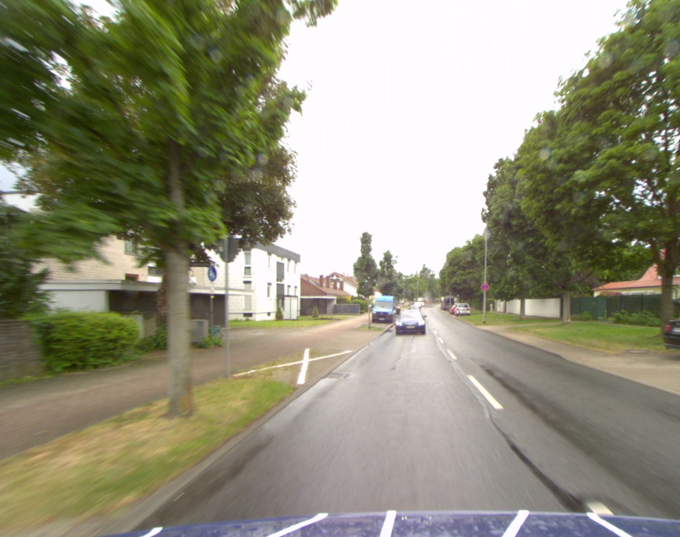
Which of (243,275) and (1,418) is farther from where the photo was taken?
(243,275)

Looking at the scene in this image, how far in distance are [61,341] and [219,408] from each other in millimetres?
4892

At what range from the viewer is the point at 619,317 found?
889 inches

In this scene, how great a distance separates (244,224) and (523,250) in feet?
48.0

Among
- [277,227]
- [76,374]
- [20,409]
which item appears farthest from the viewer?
[277,227]

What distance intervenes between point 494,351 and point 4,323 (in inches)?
565

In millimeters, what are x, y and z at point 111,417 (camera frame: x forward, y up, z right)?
(6161, -2267, -3365)

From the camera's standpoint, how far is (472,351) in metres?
14.8

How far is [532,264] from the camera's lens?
2440cm

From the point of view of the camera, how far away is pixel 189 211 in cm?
565

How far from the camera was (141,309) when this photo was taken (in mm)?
19281

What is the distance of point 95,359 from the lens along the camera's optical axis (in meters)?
9.83

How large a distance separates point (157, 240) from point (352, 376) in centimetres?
596

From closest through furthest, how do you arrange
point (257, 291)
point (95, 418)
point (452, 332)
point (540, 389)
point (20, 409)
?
point (95, 418), point (20, 409), point (540, 389), point (452, 332), point (257, 291)

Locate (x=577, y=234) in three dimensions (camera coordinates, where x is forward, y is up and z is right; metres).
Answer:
(14.53, 1.37, 9.42)

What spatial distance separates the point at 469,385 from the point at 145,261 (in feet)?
21.1

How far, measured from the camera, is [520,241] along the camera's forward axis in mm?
21241

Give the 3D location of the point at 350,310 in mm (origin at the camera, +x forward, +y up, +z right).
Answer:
(52381, -5673, 1846)

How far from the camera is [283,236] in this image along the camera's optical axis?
1857 cm

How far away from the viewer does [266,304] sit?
36.2 metres

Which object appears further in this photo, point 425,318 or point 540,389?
point 425,318

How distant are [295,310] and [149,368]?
30496mm

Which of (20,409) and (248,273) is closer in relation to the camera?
(20,409)
